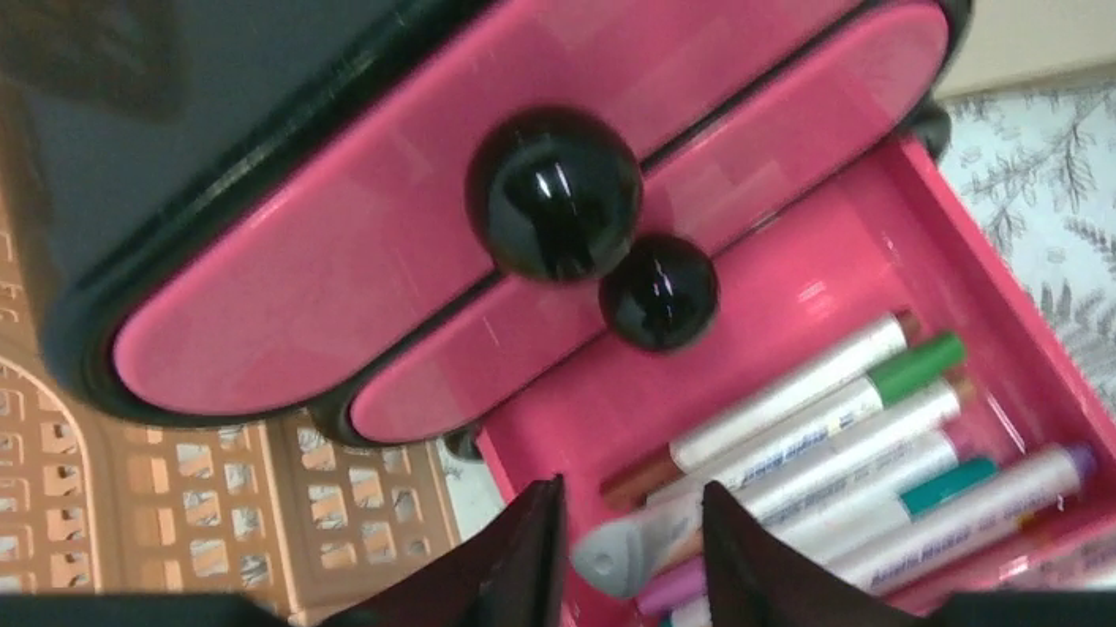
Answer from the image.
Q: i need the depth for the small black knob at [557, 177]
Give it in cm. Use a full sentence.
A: From the viewpoint of this photo, the small black knob at [557, 177] is 10.9 cm away.
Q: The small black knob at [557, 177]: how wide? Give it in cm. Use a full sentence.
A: The real width of the small black knob at [557, 177] is roughly 2.9 cm.
